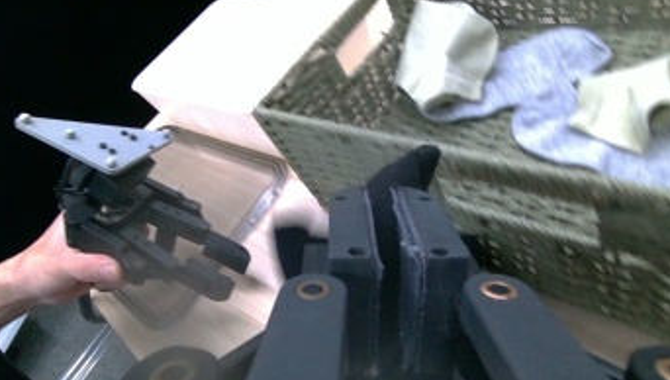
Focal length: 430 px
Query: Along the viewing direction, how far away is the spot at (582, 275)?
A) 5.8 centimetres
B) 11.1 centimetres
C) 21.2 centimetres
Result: C)
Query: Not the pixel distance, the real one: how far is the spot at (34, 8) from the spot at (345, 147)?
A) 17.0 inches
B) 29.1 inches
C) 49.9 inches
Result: C)
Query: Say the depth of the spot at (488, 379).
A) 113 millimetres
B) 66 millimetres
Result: B)
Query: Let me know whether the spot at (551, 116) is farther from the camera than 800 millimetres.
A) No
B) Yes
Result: A)
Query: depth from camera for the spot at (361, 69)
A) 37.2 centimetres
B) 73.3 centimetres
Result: A)
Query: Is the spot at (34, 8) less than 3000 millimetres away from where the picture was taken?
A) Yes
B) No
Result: A)
